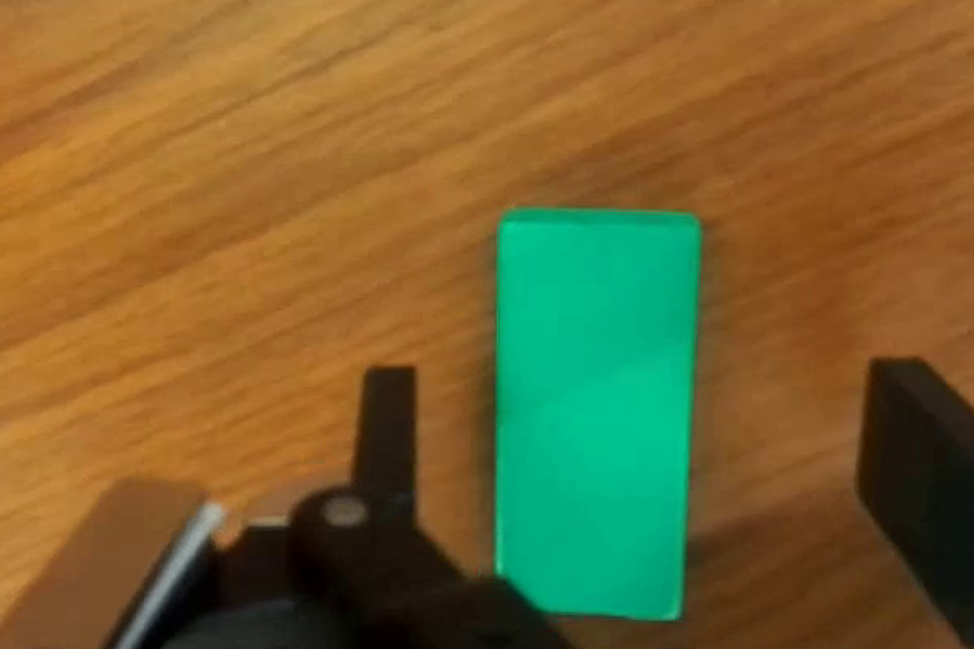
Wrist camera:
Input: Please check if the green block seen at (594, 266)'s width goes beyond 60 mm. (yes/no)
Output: no
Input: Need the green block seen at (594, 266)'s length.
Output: roughly 58 mm
